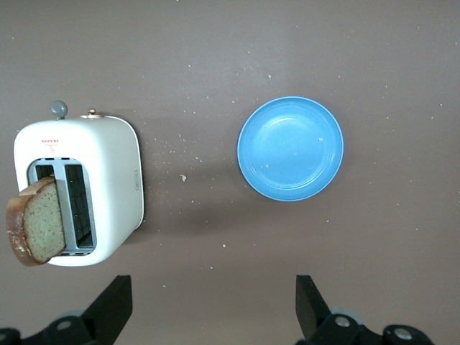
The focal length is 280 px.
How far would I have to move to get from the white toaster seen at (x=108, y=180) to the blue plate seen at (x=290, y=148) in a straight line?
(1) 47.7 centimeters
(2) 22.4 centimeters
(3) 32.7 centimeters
3
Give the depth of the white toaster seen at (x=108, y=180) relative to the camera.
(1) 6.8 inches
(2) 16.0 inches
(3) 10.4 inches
2
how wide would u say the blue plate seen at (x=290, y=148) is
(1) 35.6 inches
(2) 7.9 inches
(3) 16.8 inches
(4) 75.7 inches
2
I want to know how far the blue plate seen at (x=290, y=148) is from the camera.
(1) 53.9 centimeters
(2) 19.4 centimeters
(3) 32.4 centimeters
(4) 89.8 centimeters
1
